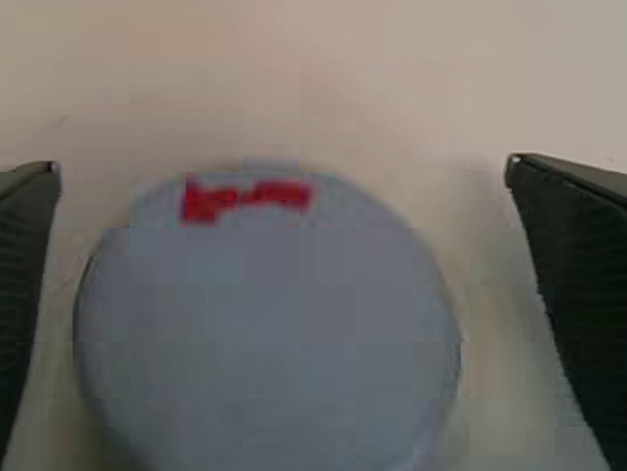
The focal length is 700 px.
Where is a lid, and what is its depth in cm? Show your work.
Position in the image: (264, 349)
Edge pixels: (73, 349), (461, 349)
Span in pixels = 461 - 73 = 388 px
Real span ~ 4.2 cm
Distance = focal length * real span / span in pixels = 700 * 4.2 / 388 = 7.6 cm
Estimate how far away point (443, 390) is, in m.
0.072
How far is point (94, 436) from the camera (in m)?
0.086
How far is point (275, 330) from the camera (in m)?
0.076
